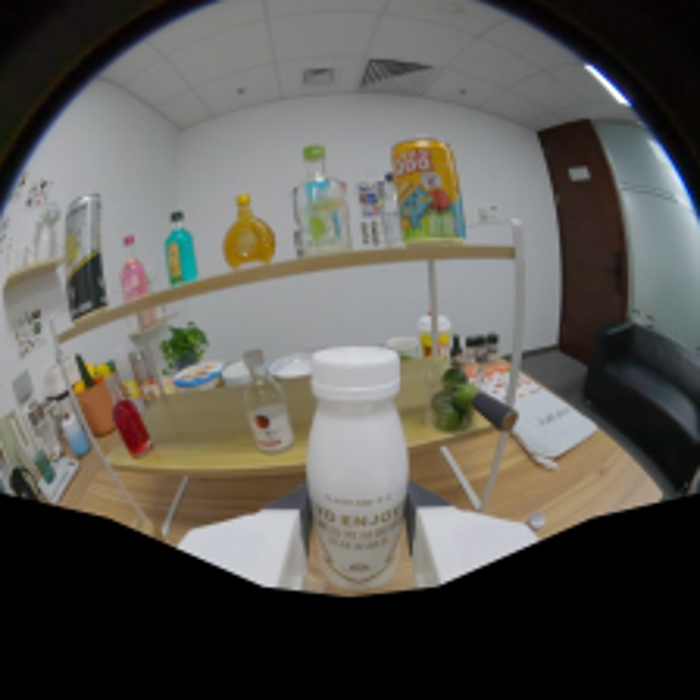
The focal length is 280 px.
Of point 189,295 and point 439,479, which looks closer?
point 189,295

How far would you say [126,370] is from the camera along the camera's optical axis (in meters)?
0.594

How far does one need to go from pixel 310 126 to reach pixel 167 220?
4.281ft

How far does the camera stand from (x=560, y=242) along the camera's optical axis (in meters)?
2.050

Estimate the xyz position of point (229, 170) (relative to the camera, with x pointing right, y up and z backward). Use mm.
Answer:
(-924, 1396, -1592)

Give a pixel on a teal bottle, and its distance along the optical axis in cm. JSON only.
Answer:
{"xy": [182, 251], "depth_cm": 27.1}

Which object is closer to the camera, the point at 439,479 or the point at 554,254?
the point at 439,479

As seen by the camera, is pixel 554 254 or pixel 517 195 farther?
pixel 554 254

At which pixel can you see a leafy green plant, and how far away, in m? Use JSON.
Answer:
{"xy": [182, 345], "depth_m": 1.268}

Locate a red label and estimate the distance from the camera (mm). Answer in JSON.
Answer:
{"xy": [270, 420], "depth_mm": 227}

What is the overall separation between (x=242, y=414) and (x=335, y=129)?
219.9 centimetres

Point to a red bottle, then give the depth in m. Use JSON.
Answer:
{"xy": [132, 426], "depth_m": 0.223}

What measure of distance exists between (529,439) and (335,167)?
2061mm

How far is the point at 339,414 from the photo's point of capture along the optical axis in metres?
0.096

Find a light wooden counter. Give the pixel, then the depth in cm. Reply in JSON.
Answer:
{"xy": [210, 451], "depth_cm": 24.9}

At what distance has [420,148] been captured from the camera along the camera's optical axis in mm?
160

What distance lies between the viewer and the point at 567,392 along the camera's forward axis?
1.711 metres

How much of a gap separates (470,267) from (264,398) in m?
2.266

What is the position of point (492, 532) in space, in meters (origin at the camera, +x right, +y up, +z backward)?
(0.045, -0.057, -0.063)

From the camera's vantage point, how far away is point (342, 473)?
0.094 meters

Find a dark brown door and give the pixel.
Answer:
(579,235)

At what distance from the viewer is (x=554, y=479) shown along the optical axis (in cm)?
29.9

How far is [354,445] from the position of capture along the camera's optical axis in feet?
0.307
